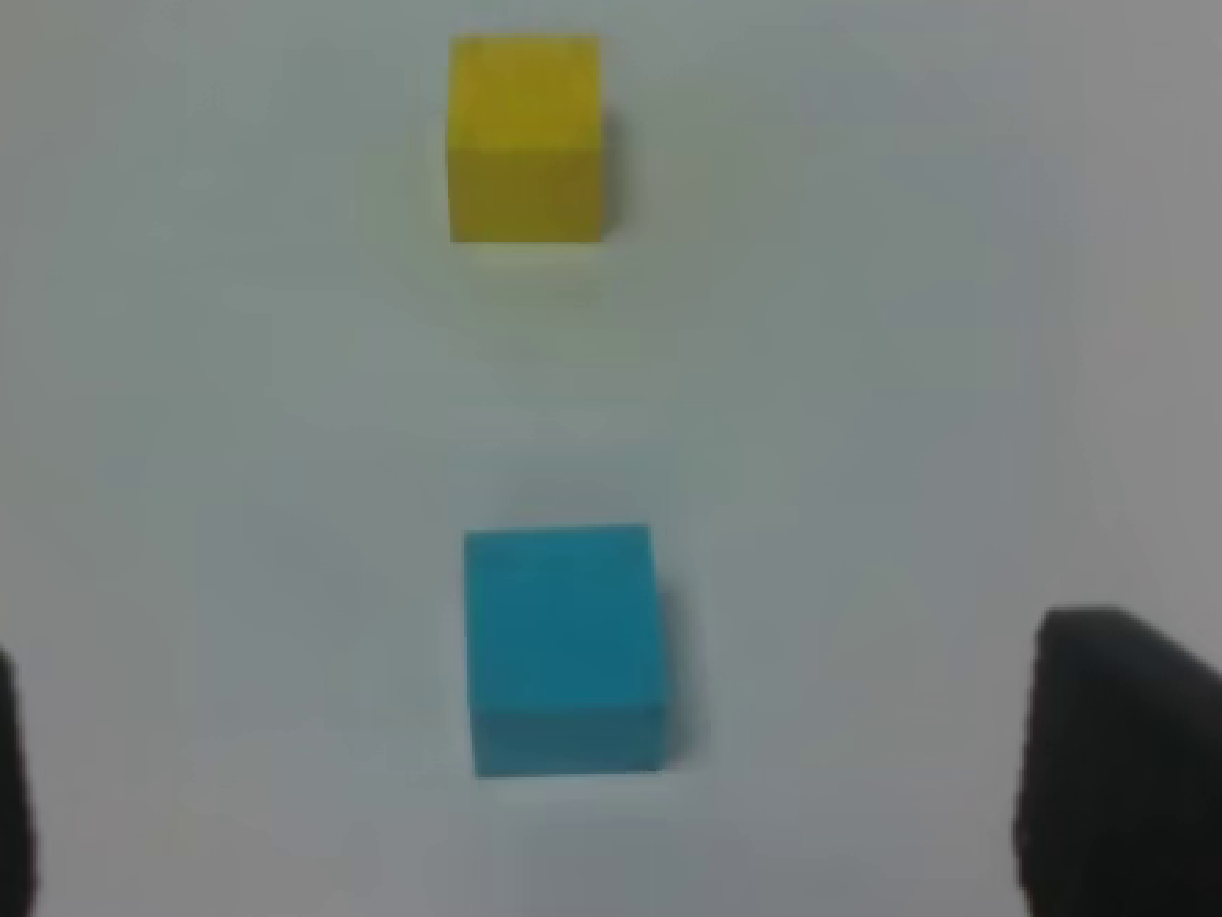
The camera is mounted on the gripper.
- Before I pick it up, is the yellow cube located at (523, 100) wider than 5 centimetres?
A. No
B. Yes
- A.
